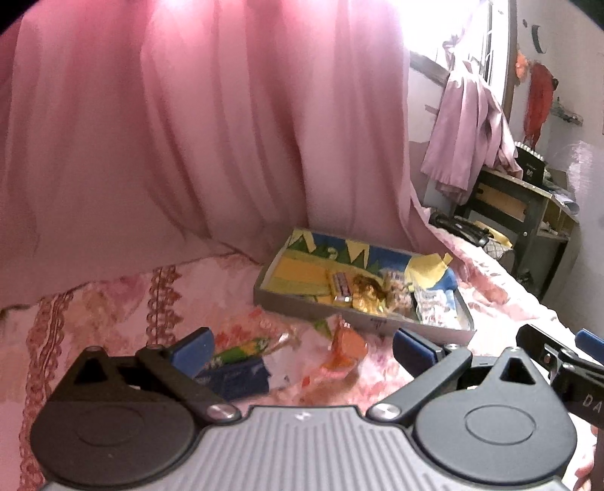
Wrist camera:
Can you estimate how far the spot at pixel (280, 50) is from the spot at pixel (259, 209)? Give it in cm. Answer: I get 35.1 cm.
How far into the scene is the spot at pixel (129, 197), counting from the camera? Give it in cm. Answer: Around 45.5 cm.
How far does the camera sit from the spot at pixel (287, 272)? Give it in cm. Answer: The camera is 50.9 cm from the spot at pixel (287, 272).
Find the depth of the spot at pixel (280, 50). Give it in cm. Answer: Roughly 44.6 cm.
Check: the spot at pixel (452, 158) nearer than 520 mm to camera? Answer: Nope
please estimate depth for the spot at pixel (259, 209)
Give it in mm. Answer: Approximately 600 mm.
